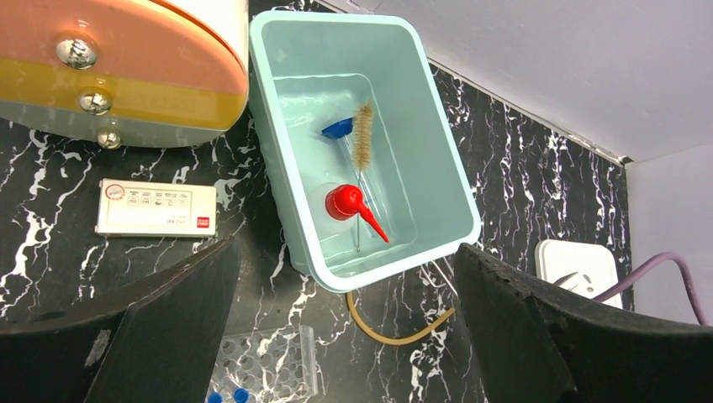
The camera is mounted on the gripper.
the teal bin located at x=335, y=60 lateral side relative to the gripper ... left
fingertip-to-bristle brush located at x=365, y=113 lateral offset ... 2.2 cm to the right
